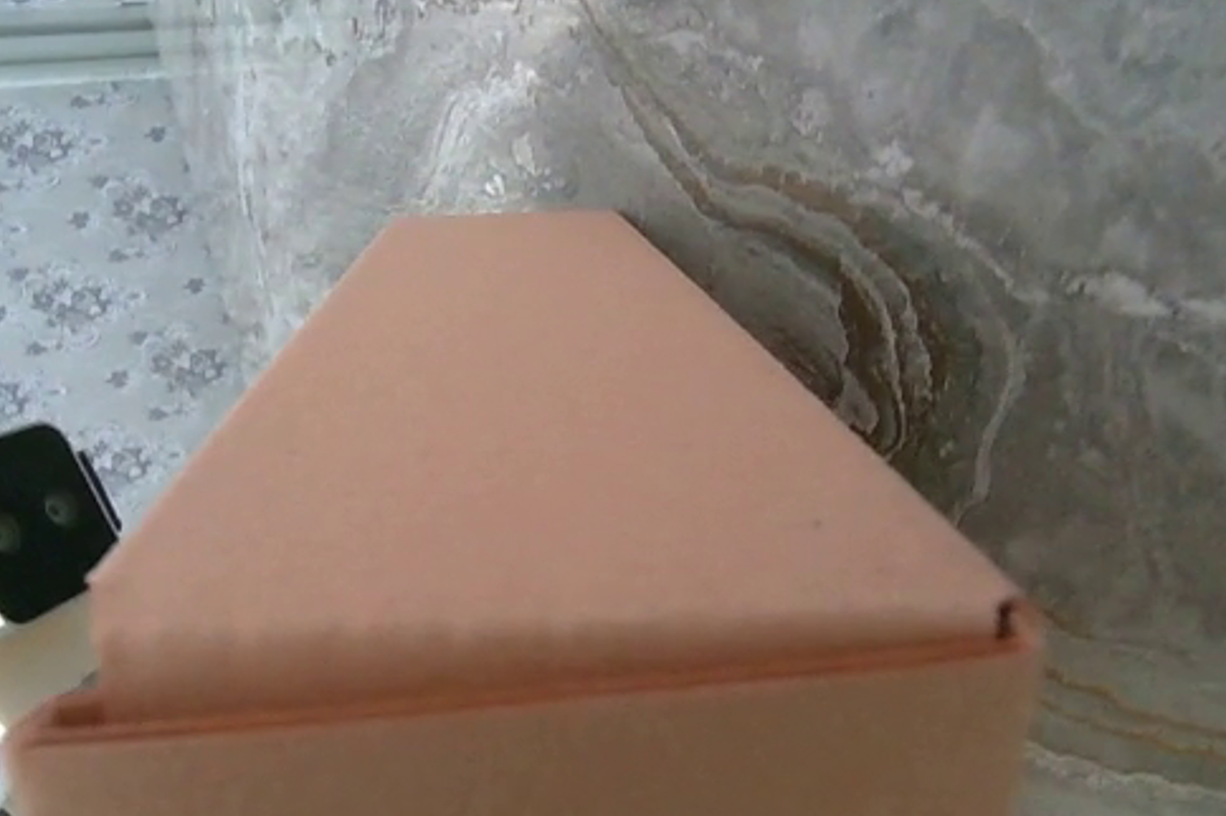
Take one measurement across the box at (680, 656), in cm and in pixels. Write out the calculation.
True size ~ 4.3 cm
Opposite edges: (97, 656), (1039, 656)
Apparent size = 1039 - 97 = 942 px
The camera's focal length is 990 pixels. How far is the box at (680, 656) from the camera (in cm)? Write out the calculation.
Depth = focal length * true size / apparent size = 990 * 4.3 / 942 = 4.5 cm
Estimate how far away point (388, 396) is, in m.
0.073
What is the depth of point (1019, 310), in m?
0.106
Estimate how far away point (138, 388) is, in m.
0.679
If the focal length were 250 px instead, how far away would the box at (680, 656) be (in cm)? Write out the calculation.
Depth = focal length * true size / apparent size = 250 * 4.3 / 942 = 1.1 cm
